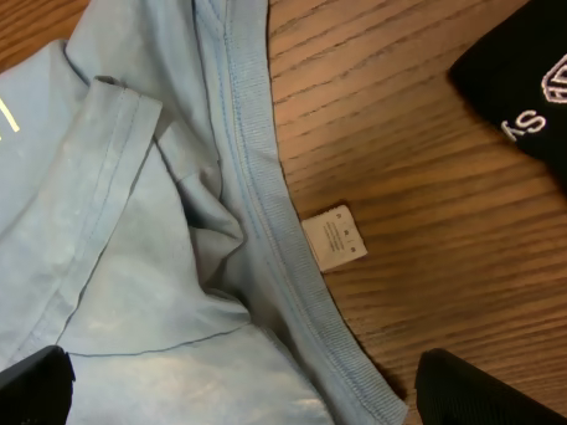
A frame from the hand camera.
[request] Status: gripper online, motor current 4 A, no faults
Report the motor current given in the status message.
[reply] 4 A
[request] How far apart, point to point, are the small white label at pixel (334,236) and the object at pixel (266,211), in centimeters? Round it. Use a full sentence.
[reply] As the crow flies, the small white label at pixel (334,236) to the object at pixel (266,211) is 4 cm.
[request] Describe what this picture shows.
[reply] A crumpled light grey-blue piece of fabric with stitched seams lies on a brown wooden surface, beside a small pale square with markings and part of a black item with lettering, with dark gripper fingers at the lower edges.
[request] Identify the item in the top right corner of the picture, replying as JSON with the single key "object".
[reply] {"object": "black fabric item with pale lettering"}
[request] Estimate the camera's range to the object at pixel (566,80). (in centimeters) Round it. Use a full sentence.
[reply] Relative to the camera, the object at pixel (566,80) sits at a depth of 15 cm.
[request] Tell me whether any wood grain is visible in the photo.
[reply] Yes, it is.
